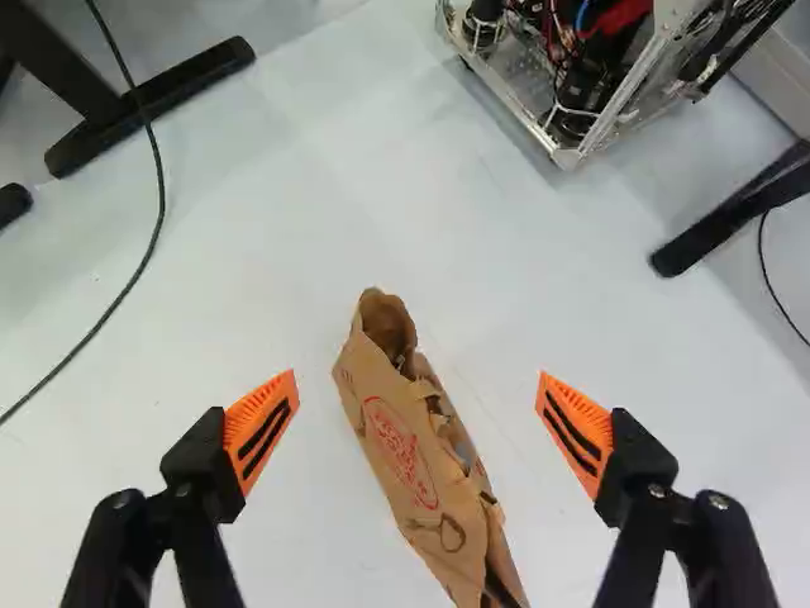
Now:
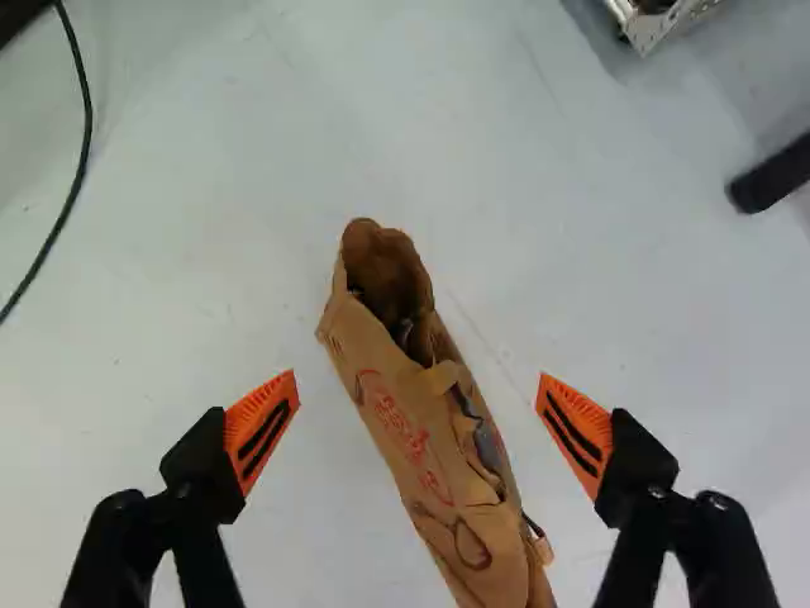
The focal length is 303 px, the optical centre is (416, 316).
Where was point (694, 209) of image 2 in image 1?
[623, 277]
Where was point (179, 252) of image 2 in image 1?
[221, 314]
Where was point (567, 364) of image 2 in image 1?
[536, 402]
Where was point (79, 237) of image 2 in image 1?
[139, 302]
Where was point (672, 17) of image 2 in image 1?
[581, 150]
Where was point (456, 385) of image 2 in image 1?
[436, 397]
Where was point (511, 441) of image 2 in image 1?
[494, 473]
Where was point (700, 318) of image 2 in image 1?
[642, 362]
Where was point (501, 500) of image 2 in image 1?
[466, 477]
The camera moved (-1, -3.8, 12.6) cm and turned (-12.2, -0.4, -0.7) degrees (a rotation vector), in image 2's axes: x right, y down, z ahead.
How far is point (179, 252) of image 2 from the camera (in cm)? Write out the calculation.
Same point in image 1: (221, 314)
Lens distortion: small
Without the rotation = (221, 314) rotated by (12.2, 0.4, 0.7) degrees = (220, 246)
Shift in x = 220 - 179 = 41 px
Pixels from centre = 220 - 416 = -196 px
Depth = (focal length × move right - pixels from centre × move ahead) / shift = (303 × (-1) - (-196) × 12.6) / 41 = (-303 - (-2469.6)) / 41 = 2166.6 / 41 = 52.8 cm
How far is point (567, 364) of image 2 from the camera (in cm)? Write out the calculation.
Same point in image 1: (536, 402)
Lens distortion: small
Without the rotation = (536, 402) rotated by (12.2, 0.4, 0.7) degrees = (533, 337)
Shift in x = 533 - 567 = -34 px
Pixels from centre = 533 - 416 = 117 px
Depth = (focal length × move right - pixels from centre × move ahead) / shift = (303 × (-1) - 117 × 12.6) / (-34) = (-303 - 1474.2) / (-34) = -1777.2 / (-34) = 52.3 cm
